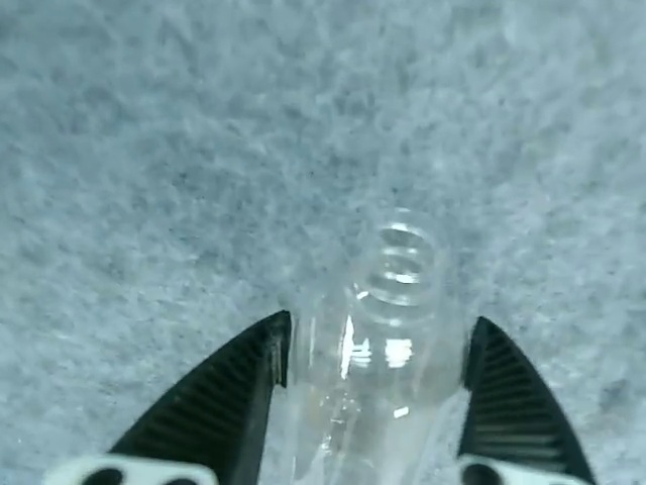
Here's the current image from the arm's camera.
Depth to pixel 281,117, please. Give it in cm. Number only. 10.3
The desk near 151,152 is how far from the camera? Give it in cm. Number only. 11.1
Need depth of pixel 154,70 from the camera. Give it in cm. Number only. 10.0
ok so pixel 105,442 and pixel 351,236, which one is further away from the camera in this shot pixel 105,442
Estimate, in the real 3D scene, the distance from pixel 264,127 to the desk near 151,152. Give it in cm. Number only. 2.9
